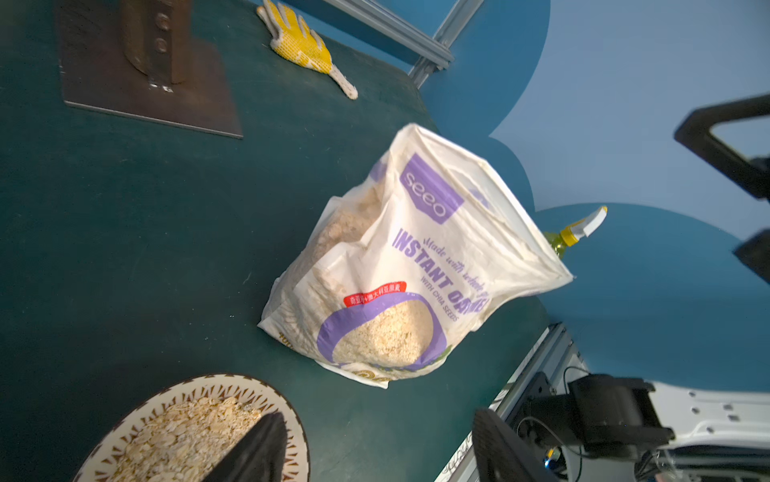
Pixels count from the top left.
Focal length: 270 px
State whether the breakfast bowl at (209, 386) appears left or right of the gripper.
left
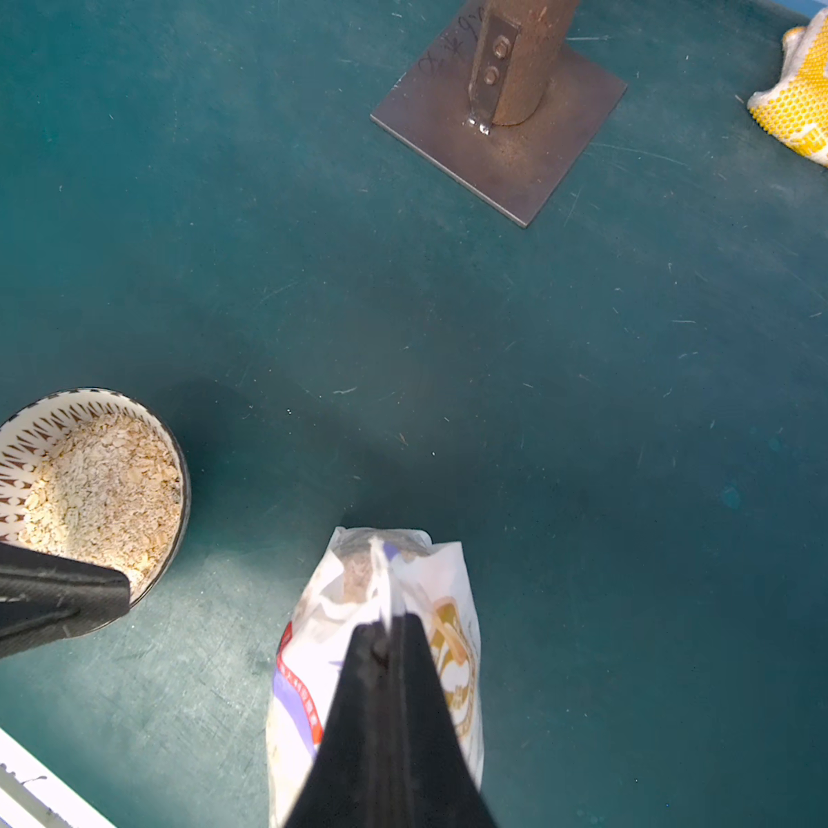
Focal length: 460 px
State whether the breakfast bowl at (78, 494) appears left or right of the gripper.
left
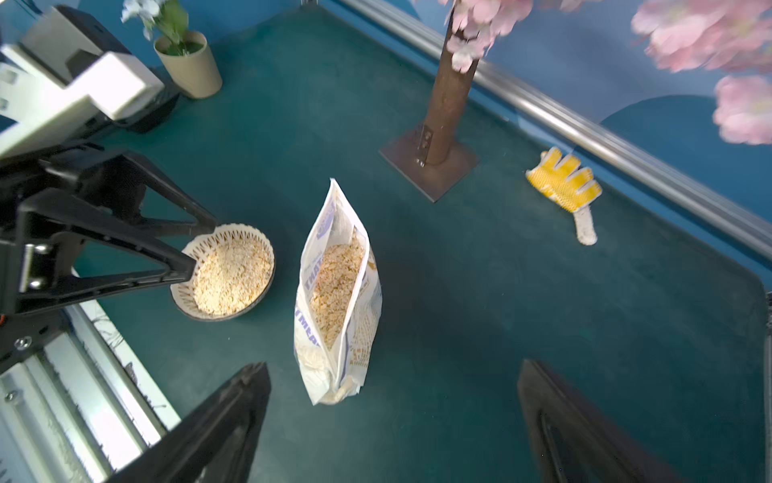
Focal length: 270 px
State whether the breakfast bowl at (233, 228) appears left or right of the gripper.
left
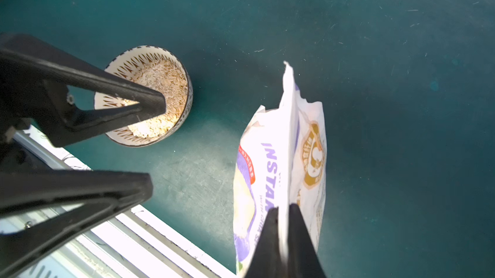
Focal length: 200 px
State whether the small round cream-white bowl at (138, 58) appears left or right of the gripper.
left
